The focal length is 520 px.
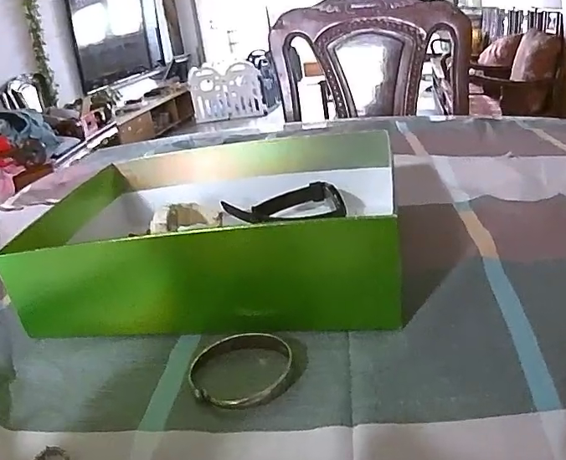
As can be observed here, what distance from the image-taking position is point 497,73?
2873 millimetres

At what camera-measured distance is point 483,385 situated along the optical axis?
24.5 cm

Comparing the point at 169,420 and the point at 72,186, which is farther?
the point at 72,186

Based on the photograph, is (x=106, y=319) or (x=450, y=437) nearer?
(x=450, y=437)

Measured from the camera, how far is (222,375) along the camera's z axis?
0.28 m

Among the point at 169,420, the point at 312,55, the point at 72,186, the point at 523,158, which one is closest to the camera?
the point at 169,420

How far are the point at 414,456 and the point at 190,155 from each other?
359 mm

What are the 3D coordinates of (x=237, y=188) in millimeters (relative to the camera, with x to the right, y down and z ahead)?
(-43, -40, 486)

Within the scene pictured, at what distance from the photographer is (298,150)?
470mm

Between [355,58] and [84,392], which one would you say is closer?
[84,392]

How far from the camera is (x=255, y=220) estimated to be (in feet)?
1.49

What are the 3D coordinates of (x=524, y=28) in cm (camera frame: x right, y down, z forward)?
(154.3, -139.6, 295.4)

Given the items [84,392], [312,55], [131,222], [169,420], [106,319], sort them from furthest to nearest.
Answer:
[312,55]
[131,222]
[106,319]
[84,392]
[169,420]

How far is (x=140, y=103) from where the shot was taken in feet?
14.73

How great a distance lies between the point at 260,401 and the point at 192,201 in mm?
276

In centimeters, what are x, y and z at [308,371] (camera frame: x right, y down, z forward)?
(1.4, 7.8, 27.7)

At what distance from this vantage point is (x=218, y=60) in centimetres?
582.2

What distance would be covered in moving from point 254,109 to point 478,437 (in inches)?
196.07

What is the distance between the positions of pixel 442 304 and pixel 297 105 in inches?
35.71

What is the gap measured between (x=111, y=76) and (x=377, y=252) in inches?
192.42

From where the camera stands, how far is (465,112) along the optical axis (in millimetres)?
1061

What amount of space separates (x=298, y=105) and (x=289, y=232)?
92.5 cm

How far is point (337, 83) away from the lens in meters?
1.13
